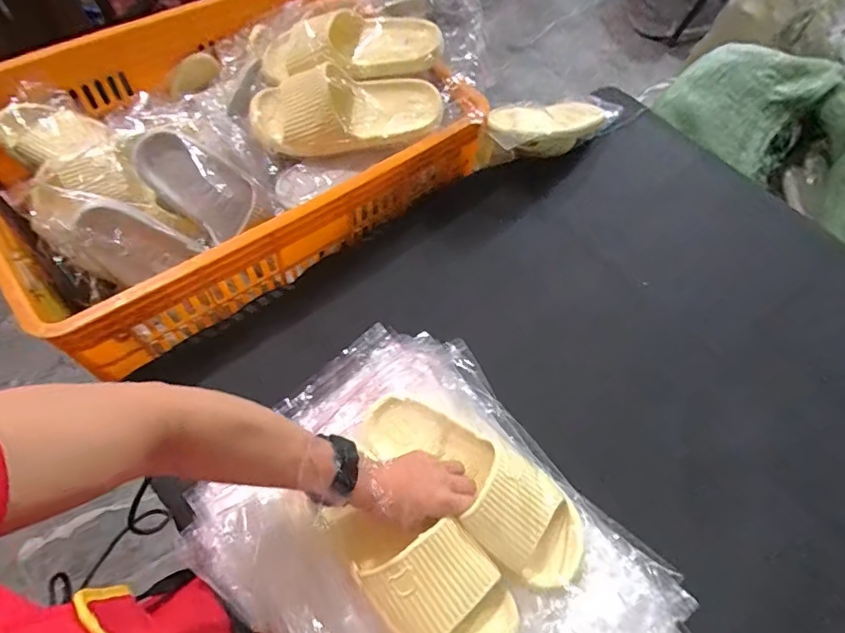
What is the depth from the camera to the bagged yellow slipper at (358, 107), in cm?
67.0
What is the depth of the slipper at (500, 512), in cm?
51.6
